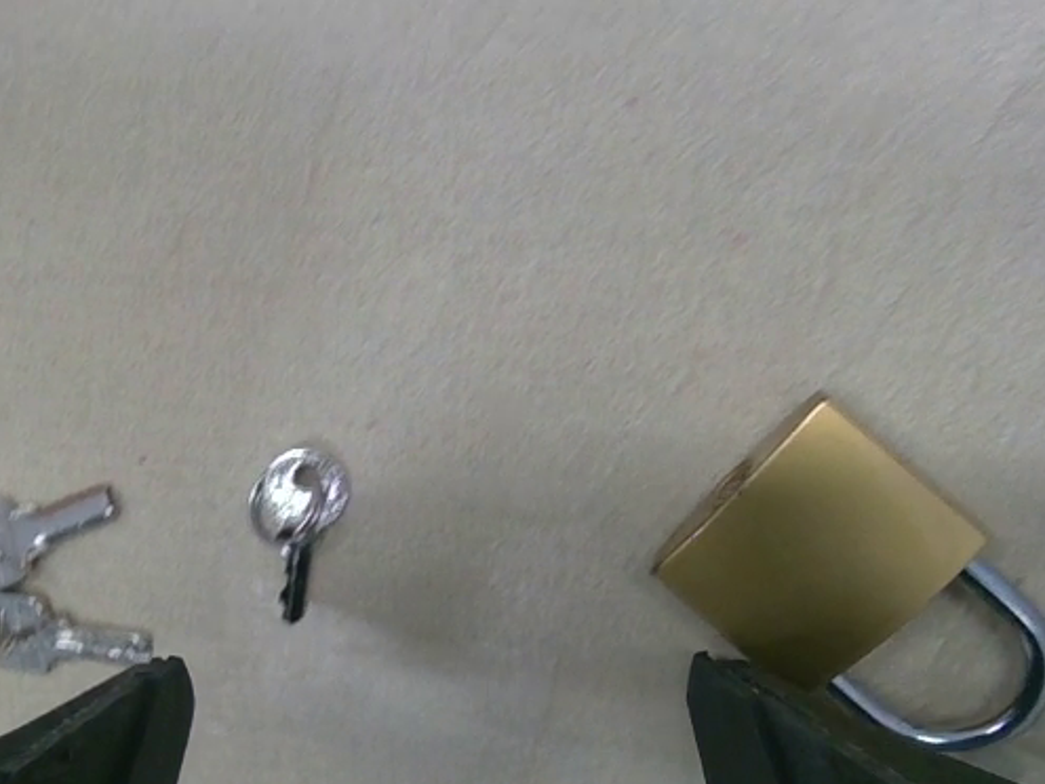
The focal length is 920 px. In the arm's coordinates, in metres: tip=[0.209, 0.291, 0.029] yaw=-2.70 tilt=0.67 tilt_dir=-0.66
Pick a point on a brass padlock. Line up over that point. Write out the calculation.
Brass padlock: pixel (826, 542)
Going straight down, the gripper lands at: (477, 636)
Offset right in the image ≈ 0.055 m
Offset up in the image ≈ 0.026 m
Image right, in the arm's axes = (cos(yaw), sin(yaw)) = (cos(-2.70), sin(-2.70)) = (-0.904, -0.427)
Image up, in the arm's axes = (-sin(yaw), cos(yaw)) = (0.427, -0.904)
Move = offset right × image right + offset up × image up = 0.055 × (-0.904, -0.427) + 0.026 × (0.427, -0.904) = (-0.039, -0.047) m
Goal = tip + move = (0.209, 0.291) + (-0.039, -0.047) = (0.170, 0.244) m
Length of the move = √((-0.039)² + (-0.047)²) = 0.061 m
Already lined up (within 0.02 m)? 0.061 ≥ 0.02, so no
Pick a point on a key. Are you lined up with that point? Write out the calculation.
Key: pixel (7, 532)
Going straight down, the gripper lands at: (477, 636)
Offset right in the image ≈ -0.100 m
Offset up in the image ≈ 0.012 m
Image right, in the arm's axes = (cos(yaw), sin(yaw)) = (cos(-2.70), sin(-2.70)) = (-0.904, -0.427)
Image up, in the arm's axes = (-sin(yaw), cos(yaw)) = (0.427, -0.904)
Move = offset right × image right + offset up × image up = -0.100 × (-0.904, -0.427) + 0.012 × (0.427, -0.904) = (0.096, 0.032) m
Goal = tip + move = (0.209, 0.291) + (0.096, 0.032) = (0.305, 0.323) m
Length of the move = √(0.096² + 0.032²) = 0.101 m
Lined up (within 0.02 m)? 0.101 ≥ 0.02, so no
